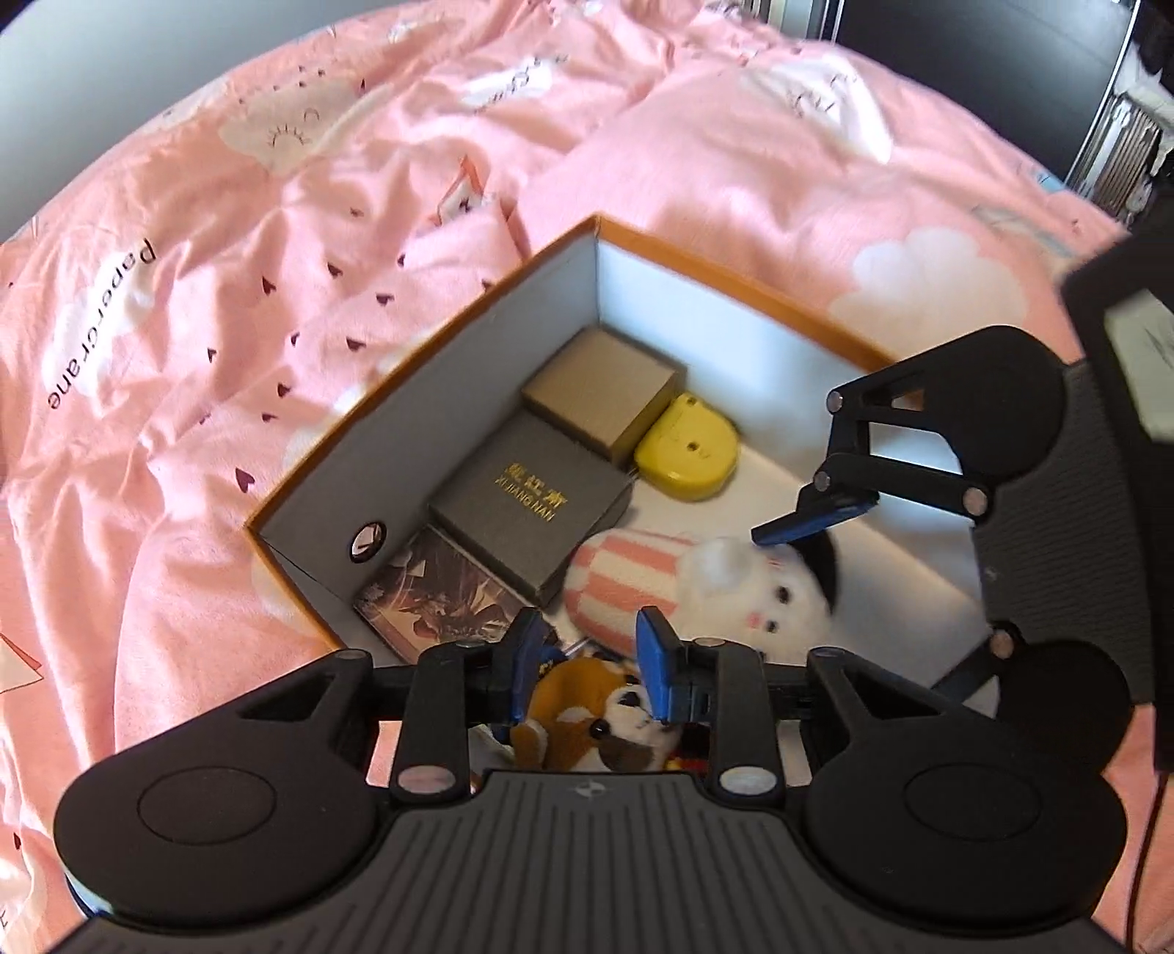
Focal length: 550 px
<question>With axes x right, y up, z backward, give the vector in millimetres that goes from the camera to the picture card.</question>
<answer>[-73, -54, -251]</answer>
